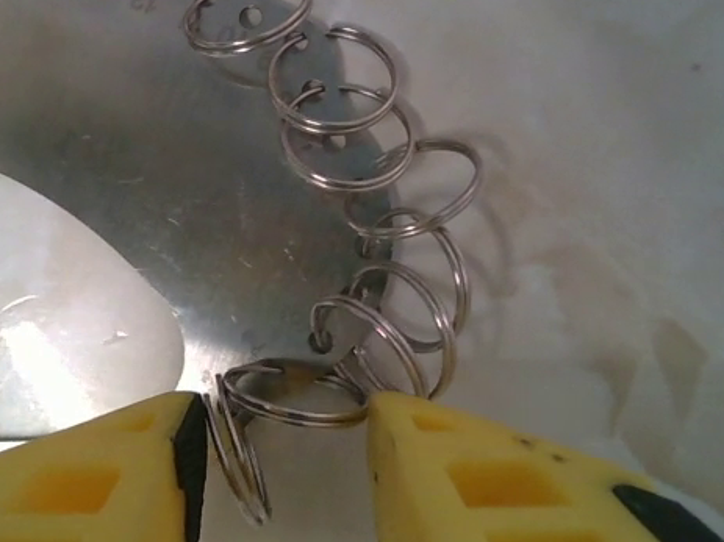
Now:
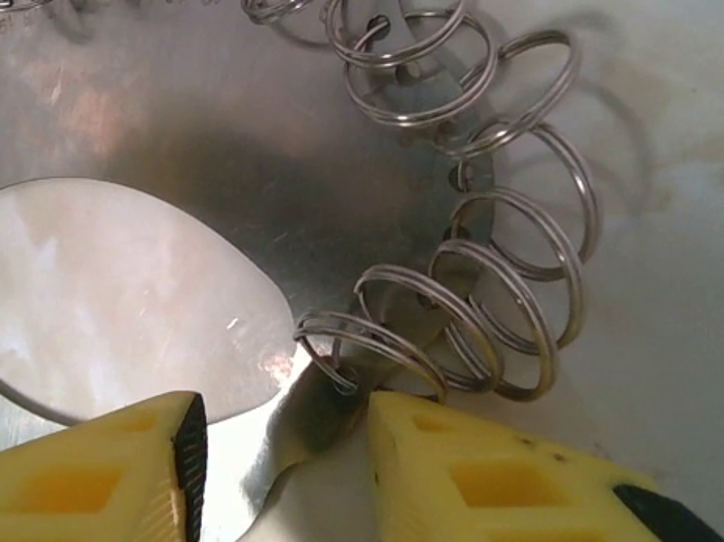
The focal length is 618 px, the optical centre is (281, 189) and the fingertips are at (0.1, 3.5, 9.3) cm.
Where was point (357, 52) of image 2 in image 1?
[291, 109]
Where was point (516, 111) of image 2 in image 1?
[425, 209]
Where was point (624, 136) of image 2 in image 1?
[493, 235]
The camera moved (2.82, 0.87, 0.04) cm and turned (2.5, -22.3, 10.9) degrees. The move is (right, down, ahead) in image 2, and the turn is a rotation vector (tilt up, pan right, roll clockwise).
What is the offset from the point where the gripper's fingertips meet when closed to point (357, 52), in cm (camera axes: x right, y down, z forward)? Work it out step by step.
In image 1: (291, 109)
Lens distortion: small
Corrected for the turn = (291, 109) rotated by (-2.5, 22.3, -10.9) degrees = (529, 106)
Parallax in x = 529 − 357 = 172 px
Pixels from centre = 529 − 281 = 248 px
Depth = (focal length × move right − pixels from centre × move ahead) / parallax = (618 × 2.82 − 248 × 0.04) / 172 = (1742.76 − 9.92) / 172 = 1732.84 / 172 = 10.1 cm
Right of the camera = (x − centre x) × depth / focal length = (357 − 281) × 10.1 / 618 = 1.2 cm
Down from the camera = (y − centre y) × depth / focal length = (52 − 189) × 10.1 / 618 = -2.2 cm
Offset = (right, down, depth) − fingertips = (1.2, -2.2, 10.1) − (0.1, 3.5, 9.3) = (1.1, -5.7, 0.8) cm
If I closed now, would that point be between the fingertips? no
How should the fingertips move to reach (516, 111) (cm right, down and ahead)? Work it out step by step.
In image 1: (425, 209)
Lens distortion: small
Corrected for the turn = (425, 209) rotated by (-2.5, 22.3, -10.9) degrees = (724, 184)
Parallax in x = 724 − 516 = 208 px
Pixels from centre = 724 − 281 = 443 px
Depth = (focal length × move right − pixels from centre × move ahead) / parallax = (618 × 2.82 − 443 × 0.04) / 208 = (1742.76 − 17.72) / 208 = 1725.04 / 208 = 8.3 cm
Right of the camera = (x − centre x) × depth / focal length = (516 − 281) × 8.3 / 618 = 3.2 cm
Down from the camera = (y − centre y) × depth / focal length = (111 − 189) × 8.3 / 618 = -1.0 cm
Offset = (right, down, depth) − fingertips = (3.2, -1.0, 8.3) − (0.1, 3.5, 9.3) = (3.1, -4.5, -1.0) cm
If I closed now, would that point be between the fingertips? no
